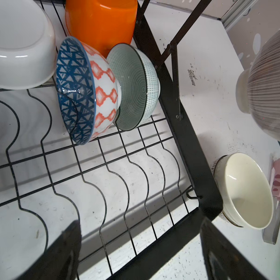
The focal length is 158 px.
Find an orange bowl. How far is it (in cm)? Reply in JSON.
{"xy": [101, 21], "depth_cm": 22.5}
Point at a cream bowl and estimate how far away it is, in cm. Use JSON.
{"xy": [246, 191], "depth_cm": 30.6}
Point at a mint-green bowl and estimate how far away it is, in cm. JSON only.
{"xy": [132, 87], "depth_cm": 23.6}
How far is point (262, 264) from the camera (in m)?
0.34
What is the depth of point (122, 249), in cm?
22.3
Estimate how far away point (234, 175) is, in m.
0.32
